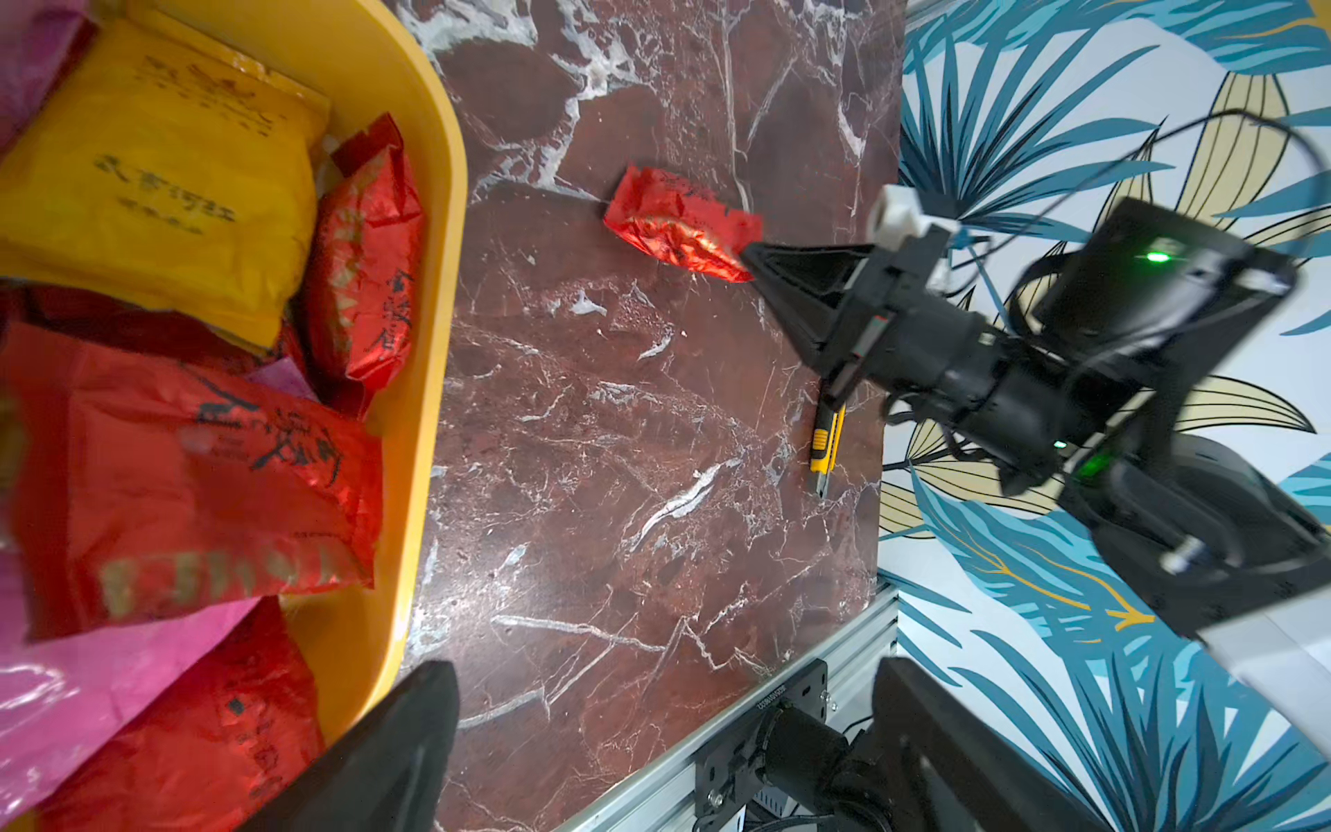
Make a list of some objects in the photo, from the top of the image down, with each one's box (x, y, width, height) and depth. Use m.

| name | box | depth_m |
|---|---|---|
| yellow plastic bin | [151, 0, 316, 744] | 0.159 |
| yellow foil packet | [0, 20, 328, 329] | 0.125 |
| pink foil packet | [246, 356, 73, 46] | 0.151 |

